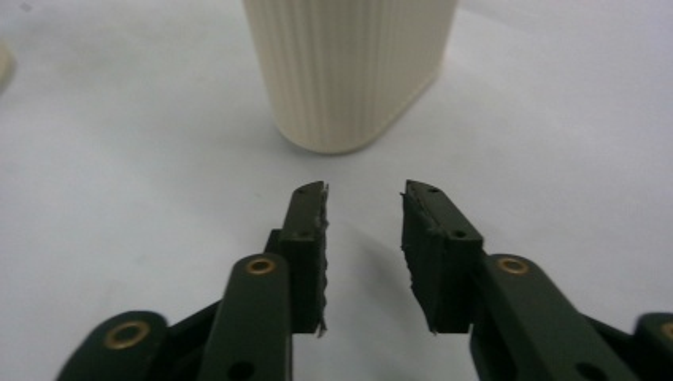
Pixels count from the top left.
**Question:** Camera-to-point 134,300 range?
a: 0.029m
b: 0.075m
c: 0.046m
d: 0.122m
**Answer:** d

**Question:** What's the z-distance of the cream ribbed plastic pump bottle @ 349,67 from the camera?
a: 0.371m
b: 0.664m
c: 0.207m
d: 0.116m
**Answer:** d

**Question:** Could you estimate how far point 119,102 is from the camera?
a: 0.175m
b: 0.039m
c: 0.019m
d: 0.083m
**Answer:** a

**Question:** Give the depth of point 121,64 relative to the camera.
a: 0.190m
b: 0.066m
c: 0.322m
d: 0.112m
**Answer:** a

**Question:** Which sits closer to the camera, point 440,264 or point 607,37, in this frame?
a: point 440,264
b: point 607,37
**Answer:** a

